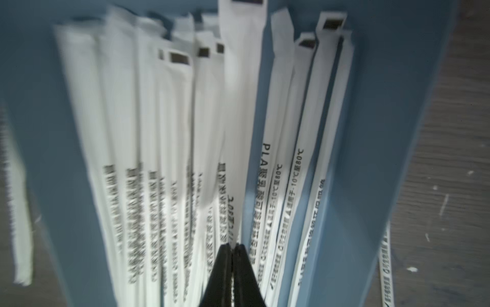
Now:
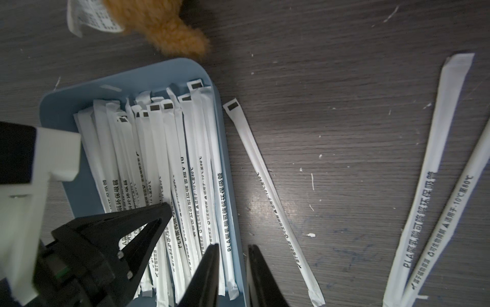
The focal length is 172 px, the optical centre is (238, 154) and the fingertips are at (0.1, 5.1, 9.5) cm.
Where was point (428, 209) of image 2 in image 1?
out of view
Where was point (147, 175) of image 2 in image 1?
[196, 164]
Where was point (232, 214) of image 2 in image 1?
[319, 239]
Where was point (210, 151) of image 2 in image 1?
[320, 144]
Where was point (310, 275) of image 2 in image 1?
out of view
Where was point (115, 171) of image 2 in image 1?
[133, 153]
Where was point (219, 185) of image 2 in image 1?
[317, 197]
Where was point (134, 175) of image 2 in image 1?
[175, 166]
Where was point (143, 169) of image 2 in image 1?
[192, 155]
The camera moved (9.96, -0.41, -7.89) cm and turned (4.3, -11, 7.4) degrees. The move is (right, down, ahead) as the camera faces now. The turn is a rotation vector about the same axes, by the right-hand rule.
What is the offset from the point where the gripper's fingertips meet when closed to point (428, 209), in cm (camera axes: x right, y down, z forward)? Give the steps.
In image 1: out of view, so can't triangulate
Estimated depth ≈ 15.2 cm
Right of the camera ≈ 16.9 cm
Down from the camera ≈ 4.6 cm
From the fingertips = (right, down, depth) - fingertips = (16.9, 4.6, 15.2) - (0.1, 5.1, 9.5) = (16.8, -0.5, 5.7) cm
Is that point where the fingertips would close? no
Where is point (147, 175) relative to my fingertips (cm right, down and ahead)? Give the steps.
In image 1: (196, 164)
Lens distortion: small
Without the rotation = (196, 164) rotated by (-4.3, 11, -7.4) degrees = (232, 180)
Parallax in x = 232 - 147 = 85 px
Pixels from centre = 232 - 238 = -6 px
Depth = (focal length · move right - pixels from centre · move ahead) / parallax = (172 · 9.96 - (-6) · (-7.89)) / 85 = (1713.12 - 47.34) / 85 = 1665.78 / 85 = 19.6 cm
Right of the camera = (x - centre x) · depth / focal length = (147 - 238) · 19.6 / 172 = -10.4 cm
Down from the camera = (y - centre y) · depth / focal length = (175 - 154) · 19.6 / 172 = 2.4 cm
From the fingertips = (right, down, depth) - fingertips = (-10.4, 2.4, 19.6) - (0.1, 5.1, 9.5) = (-10.5, -2.7, 10.1) cm
Is that point where the fingertips would close? no
